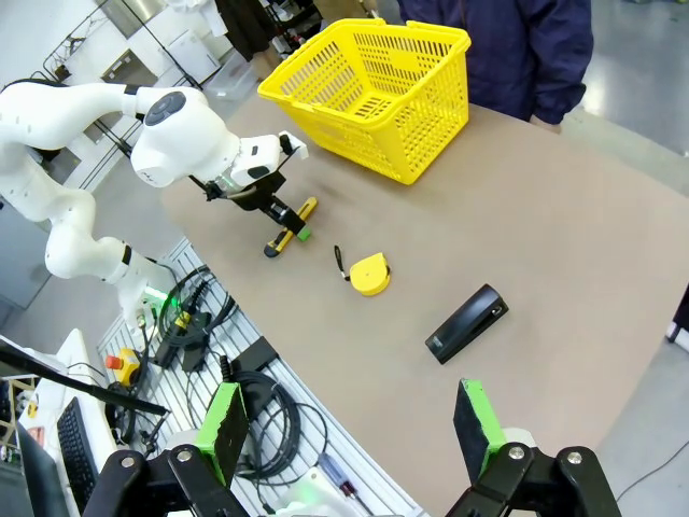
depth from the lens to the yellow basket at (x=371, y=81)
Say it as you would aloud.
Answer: eighty-one centimetres
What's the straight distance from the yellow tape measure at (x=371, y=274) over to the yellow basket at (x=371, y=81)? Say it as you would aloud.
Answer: forty-nine centimetres
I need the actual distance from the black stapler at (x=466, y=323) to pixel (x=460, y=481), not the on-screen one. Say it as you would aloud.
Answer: twenty centimetres
